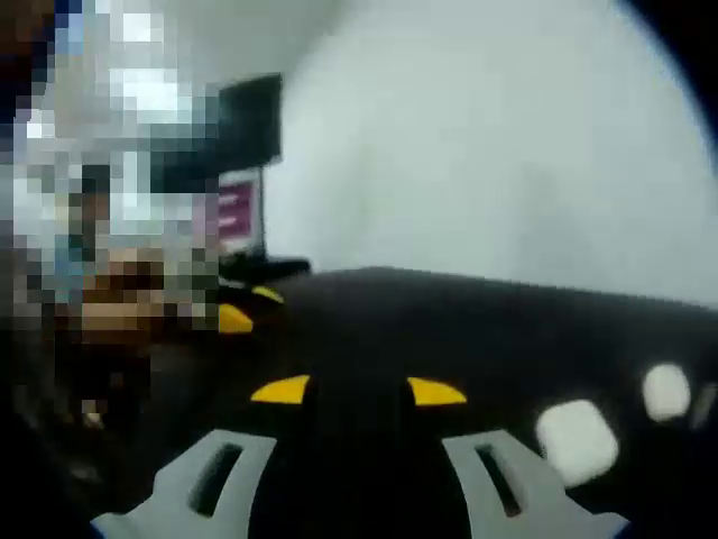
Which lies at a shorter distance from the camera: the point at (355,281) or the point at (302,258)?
point at (355,281)
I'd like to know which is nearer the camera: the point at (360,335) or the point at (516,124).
point at (360,335)
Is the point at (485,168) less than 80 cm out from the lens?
yes
